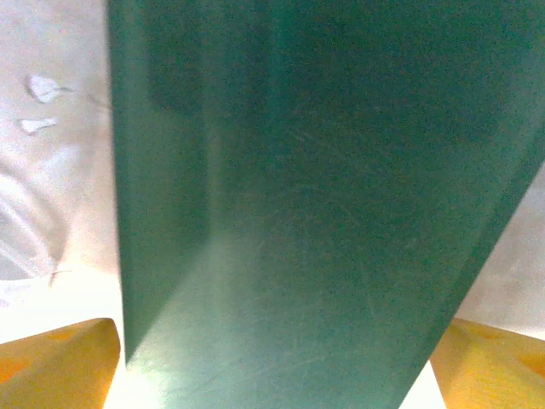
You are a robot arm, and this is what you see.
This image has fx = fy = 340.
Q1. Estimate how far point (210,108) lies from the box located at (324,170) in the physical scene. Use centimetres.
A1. Approx. 2.9 cm.

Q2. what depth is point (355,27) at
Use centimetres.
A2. Approx. 6.7 cm.

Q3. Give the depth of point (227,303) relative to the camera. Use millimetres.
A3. Approx. 94 mm.

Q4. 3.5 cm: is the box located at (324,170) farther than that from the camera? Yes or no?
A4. Yes.

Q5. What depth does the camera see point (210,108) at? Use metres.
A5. Approx. 0.075 m.

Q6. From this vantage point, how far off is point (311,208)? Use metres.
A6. Approx. 0.082 m.

